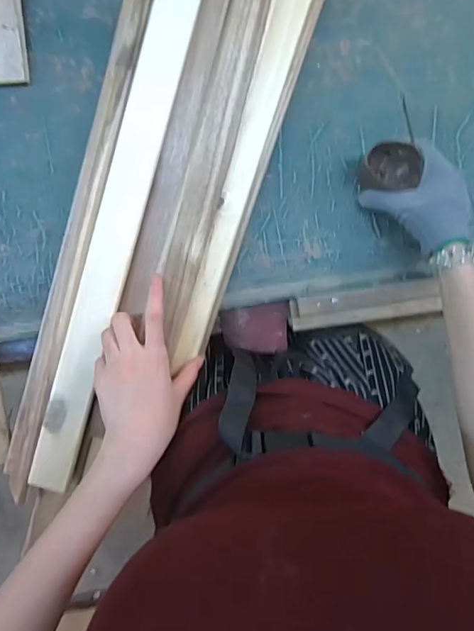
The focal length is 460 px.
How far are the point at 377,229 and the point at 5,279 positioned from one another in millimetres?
415

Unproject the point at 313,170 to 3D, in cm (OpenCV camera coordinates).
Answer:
(8.4, -16.1, 49.5)

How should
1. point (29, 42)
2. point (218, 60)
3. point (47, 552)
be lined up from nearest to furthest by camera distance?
point (47, 552) → point (218, 60) → point (29, 42)

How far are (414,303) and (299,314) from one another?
0.130 metres

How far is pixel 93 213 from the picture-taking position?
1.429 ft

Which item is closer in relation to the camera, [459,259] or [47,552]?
[47,552]

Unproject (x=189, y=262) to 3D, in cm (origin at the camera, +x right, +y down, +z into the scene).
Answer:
(-4.6, -5.3, 44.4)

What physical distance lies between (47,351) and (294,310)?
0.264m

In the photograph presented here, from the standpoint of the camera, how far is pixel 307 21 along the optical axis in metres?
0.432

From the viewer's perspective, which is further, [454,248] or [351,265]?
[351,265]

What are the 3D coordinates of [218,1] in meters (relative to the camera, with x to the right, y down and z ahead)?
(-0.017, -0.290, 0.401)

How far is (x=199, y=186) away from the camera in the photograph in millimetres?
427

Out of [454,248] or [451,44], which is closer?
[454,248]

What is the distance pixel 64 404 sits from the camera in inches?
18.17

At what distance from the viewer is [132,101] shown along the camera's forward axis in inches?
16.38

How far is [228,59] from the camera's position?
407mm

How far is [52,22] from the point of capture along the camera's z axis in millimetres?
458

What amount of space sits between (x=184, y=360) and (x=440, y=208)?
0.948 ft

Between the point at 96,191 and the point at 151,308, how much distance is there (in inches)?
5.00

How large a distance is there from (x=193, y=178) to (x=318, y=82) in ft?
0.602

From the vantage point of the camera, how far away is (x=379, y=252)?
496 millimetres

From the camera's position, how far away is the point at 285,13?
16.39 inches

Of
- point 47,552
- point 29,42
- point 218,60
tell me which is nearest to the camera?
point 47,552
